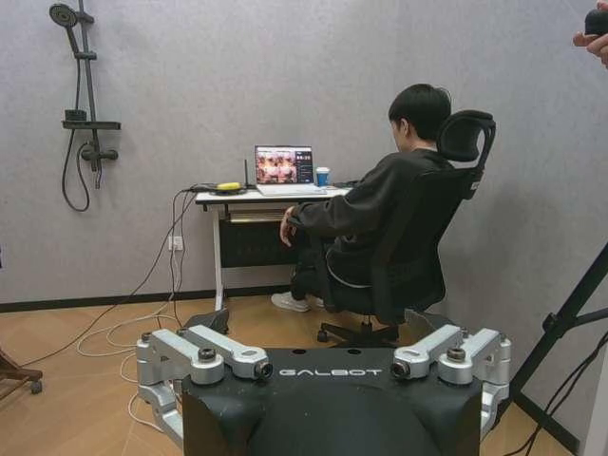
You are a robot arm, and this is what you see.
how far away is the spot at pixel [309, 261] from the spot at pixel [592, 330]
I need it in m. 1.11 m
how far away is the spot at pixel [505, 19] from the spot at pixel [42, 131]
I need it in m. 2.35 m
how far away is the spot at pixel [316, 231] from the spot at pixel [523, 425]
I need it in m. 1.11 m
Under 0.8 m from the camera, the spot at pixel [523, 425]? nope
